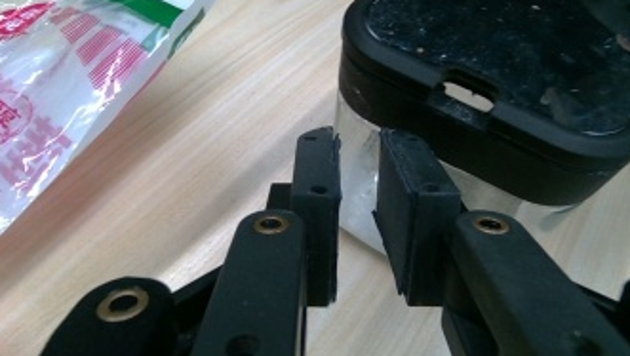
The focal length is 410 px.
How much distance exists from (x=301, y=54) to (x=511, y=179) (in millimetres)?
158

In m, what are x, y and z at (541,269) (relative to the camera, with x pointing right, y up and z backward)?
(0.033, -0.013, -0.059)

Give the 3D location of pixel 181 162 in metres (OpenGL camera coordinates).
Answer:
(-0.057, 0.007, -0.180)

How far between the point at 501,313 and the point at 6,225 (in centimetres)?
13.5

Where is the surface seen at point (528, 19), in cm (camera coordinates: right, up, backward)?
(5.5, 4.0, -10.2)

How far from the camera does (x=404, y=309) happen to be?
0.149 meters

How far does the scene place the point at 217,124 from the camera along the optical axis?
193 millimetres

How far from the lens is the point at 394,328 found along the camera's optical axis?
0.145 meters

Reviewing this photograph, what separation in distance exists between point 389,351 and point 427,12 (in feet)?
0.353

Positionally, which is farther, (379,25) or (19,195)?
(19,195)

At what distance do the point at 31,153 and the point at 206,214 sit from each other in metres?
0.062

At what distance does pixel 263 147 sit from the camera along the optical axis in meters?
0.187

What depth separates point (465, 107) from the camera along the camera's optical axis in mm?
92

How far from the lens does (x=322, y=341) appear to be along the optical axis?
5.57 inches

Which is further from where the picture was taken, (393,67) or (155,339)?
(393,67)

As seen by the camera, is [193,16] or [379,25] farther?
[193,16]

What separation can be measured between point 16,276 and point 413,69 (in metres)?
0.152

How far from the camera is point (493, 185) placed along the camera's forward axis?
92 mm

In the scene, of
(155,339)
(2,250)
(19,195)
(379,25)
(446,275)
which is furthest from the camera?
(2,250)

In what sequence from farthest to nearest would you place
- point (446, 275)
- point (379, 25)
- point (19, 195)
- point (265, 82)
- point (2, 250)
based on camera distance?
1. point (265, 82)
2. point (2, 250)
3. point (19, 195)
4. point (379, 25)
5. point (446, 275)

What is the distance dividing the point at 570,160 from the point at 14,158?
0.497 ft

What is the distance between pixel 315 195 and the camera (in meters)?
0.076

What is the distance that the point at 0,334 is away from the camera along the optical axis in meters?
0.138
